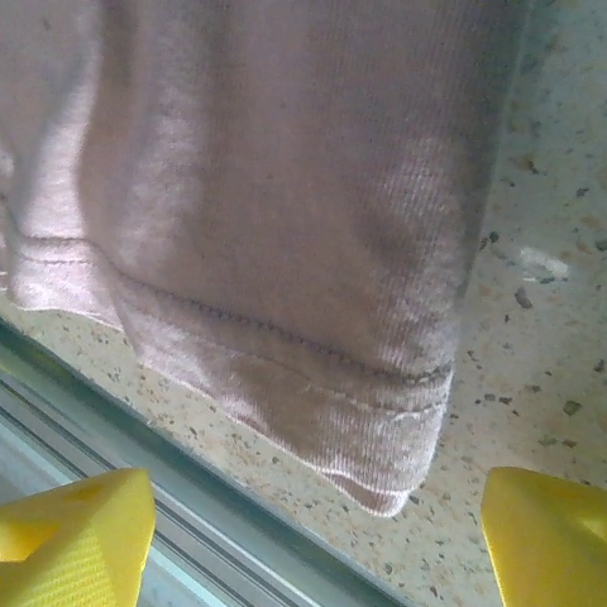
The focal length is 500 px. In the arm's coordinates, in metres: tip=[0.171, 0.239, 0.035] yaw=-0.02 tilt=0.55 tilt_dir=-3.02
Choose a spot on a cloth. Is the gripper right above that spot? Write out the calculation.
Cloth: at (240, 182)
Going straight down, the gripper lands at: (337, 463)
Error right in the picture ≈ -0.025 m
Error up in the picture ≈ 0.052 m
Picture right, in the arm's axes = (cos(yaw), sin(yaw)) = (cos(-0.02), sin(-0.02)) = (1.000, -0.020)
Picture up, in the arm's axes = (-sin(yaw), cos(yaw)) = (0.020, 1.000)
Move = error right × picture right + error up × picture up = -0.025 × (1.000, -0.020) + 0.052 × (0.020, 1.000) = (-0.024, 0.052) m
Goal = tip + move = (0.171, 0.239) + (-0.024, 0.052) = (0.147, 0.291) m
Length of the move = √((-0.024)² + 0.052²) = 0.057 m
Lined up (within 0.02 m)? 0.057 ≥ 0.02, so no
